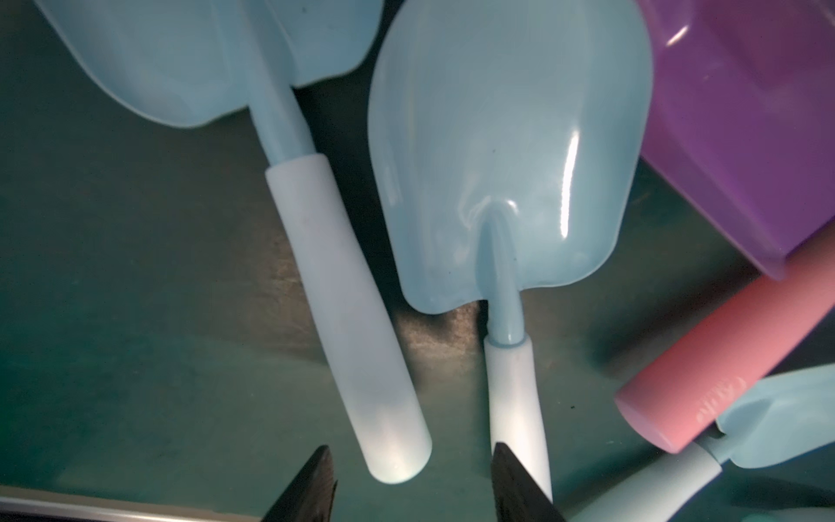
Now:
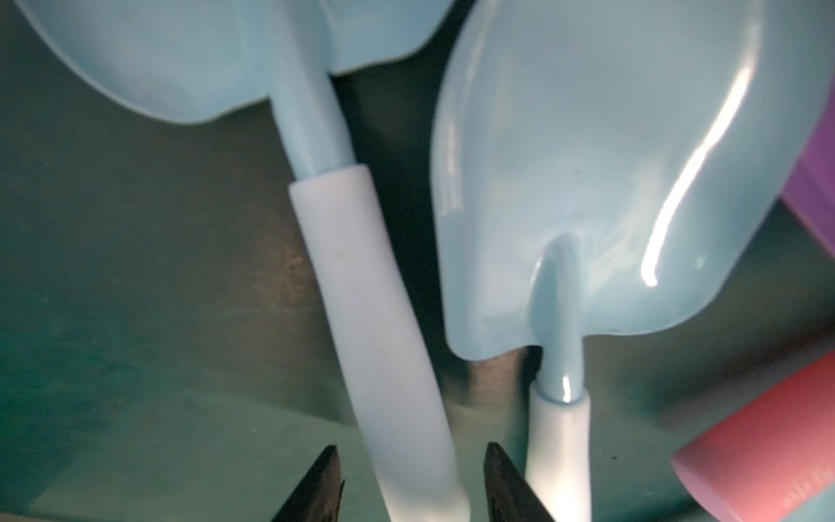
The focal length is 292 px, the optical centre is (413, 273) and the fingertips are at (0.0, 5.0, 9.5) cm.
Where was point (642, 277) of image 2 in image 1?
[559, 232]
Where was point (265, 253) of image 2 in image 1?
[254, 233]
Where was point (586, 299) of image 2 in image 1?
[520, 258]
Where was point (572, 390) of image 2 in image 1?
[514, 334]
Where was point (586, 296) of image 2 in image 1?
[519, 254]
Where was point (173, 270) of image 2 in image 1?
[179, 251]
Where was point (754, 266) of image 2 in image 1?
[656, 223]
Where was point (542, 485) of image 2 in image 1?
[502, 425]
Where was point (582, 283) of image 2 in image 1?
[514, 244]
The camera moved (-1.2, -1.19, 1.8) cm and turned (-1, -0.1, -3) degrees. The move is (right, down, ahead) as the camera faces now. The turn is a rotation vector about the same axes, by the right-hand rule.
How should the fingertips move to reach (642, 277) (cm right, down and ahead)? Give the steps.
Match in image 1: (559, 232)
Lens distortion: small
Without the rotation = (559, 232) rotated by (1, 0.1, 3) degrees = (562, 234)
Disparity in x = 562 − 642 = -80 px
Pixels from centre = 562 − 413 = 149 px
Depth = (focal length × move right − pixels from centre × move ahead) ÷ disparity = (292 × (-1.2) − 149 × 1.8) ÷ (-80) = (-350.4 − 268.2) ÷ (-80) = -618.6 ÷ (-80) = 7.7 cm
Right of the camera = (x − centre x) × depth ÷ focal length = (642 − 413) × 7.7 ÷ 292 = 6.0 cm
Down from the camera = (y − centre y) × depth ÷ focal length = (277 − 273) × 7.7 ÷ 292 = 0.1 cm
From the fingertips = (right, down, depth) − fingertips = (6.0, 0.1, 7.7) − (0.0, 5.0, 9.5) = (6.0, -4.9, -1.8) cm
Would closing now pinch that exact spot? no
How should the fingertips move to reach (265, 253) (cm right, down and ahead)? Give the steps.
Match in image 1: (254, 233)
Lens distortion: small
Without the rotation = (254, 233) rotated by (1, 0.1, 3) degrees = (257, 220)
Disparity in y = 220 − 253 = -33 px
Pixels from centre = 220 − 273 = -53 px
Depth = (focal length × move down − pixels from centre × move ahead) ÷ disparity = (292 × (-1.19) − (-53) × 1.8) ÷ (-33) = (-347.48 − (-95.4)) ÷ (-33) = -252.08 ÷ (-33) = 7.6 cm
Right of the camera = (x − centre x) × depth ÷ focal length = (265 − 413) × 7.6 ÷ 292 = -3.9 cm
Down from the camera = (y − centre y) × depth ÷ focal length = (253 − 273) × 7.6 ÷ 292 = -0.5 cm
From the fingertips = (right, down, depth) − fingertips = (-3.9, -0.5, 7.6) − (0.0, 5.0, 9.5) = (-3.9, -5.5, -1.9) cm
Would closing now pinch that exact spot? no
